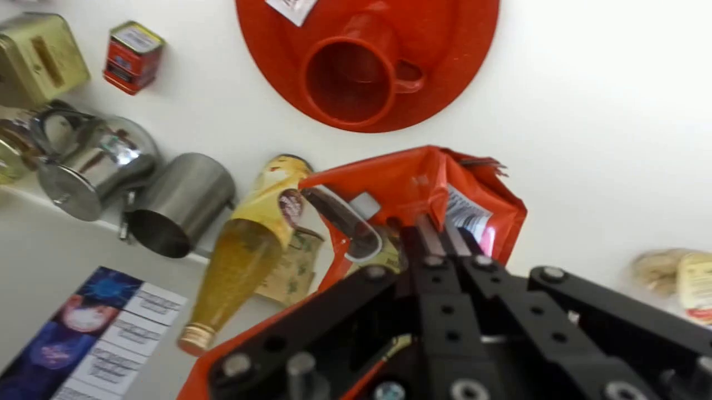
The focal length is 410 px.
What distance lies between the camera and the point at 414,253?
14.4cm

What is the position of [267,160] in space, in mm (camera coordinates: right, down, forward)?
(-127, -58, 589)

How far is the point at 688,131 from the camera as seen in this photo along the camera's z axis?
0.419 metres

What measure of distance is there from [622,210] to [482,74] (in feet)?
0.810

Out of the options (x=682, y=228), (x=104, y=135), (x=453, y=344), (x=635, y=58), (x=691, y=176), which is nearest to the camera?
(x=453, y=344)

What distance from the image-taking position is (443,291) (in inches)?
4.36

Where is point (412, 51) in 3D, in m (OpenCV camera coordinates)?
(0.060, -0.158, 0.433)

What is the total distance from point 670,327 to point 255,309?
54.8 centimetres

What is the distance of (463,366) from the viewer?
78 mm

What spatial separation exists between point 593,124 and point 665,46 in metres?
0.092

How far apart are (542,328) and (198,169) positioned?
58.1 cm

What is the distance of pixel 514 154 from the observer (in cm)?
48.3

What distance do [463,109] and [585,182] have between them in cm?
17.2

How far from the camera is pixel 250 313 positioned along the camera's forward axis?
58.0cm

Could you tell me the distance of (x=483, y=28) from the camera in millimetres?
395

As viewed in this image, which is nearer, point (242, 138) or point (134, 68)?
point (134, 68)

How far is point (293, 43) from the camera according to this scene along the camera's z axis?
455 mm

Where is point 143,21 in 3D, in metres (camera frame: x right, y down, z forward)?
(-0.258, -0.217, 0.495)

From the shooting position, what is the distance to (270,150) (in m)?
0.576

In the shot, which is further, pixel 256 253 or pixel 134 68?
pixel 134 68

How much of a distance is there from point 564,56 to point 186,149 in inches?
20.15

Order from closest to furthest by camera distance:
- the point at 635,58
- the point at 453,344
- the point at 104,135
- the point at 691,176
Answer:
1. the point at 453,344
2. the point at 635,58
3. the point at 691,176
4. the point at 104,135

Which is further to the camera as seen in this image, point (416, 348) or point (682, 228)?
point (682, 228)
